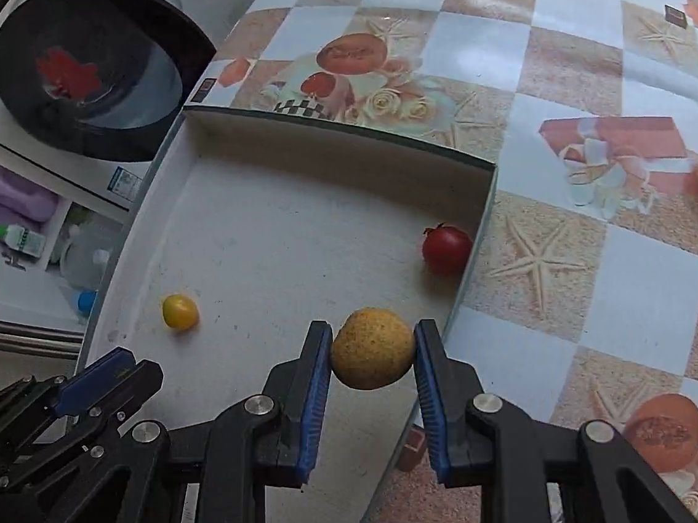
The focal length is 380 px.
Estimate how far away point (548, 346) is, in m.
0.16
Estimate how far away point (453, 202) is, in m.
0.19
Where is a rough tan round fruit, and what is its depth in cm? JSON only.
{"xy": [372, 356], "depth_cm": 10.5}
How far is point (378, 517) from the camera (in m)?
0.15
